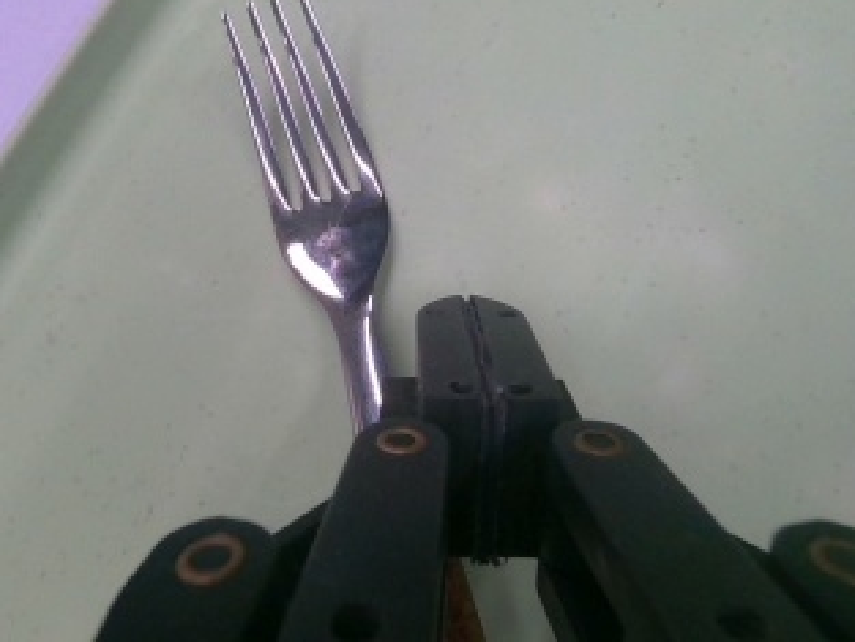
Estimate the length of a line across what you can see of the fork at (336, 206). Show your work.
True span ≈ 2.4 cm
Endpoints: (275, 227), (381, 191)
Span in pixels = √((381 − 275)² + (227 − 191)²) = 112 px
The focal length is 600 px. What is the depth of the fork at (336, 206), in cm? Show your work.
Depth = focal length × true span ÷ span in pixels = 600 × 2.4 ÷ 112 = 12.9 cm
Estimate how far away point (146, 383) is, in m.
0.123
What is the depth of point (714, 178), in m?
0.119
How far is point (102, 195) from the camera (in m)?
0.136
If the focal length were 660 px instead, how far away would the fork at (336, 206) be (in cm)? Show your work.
Depth = focal length × true span ÷ span in pixels = 660 × 2.4 ÷ 112 = 14.1 cm
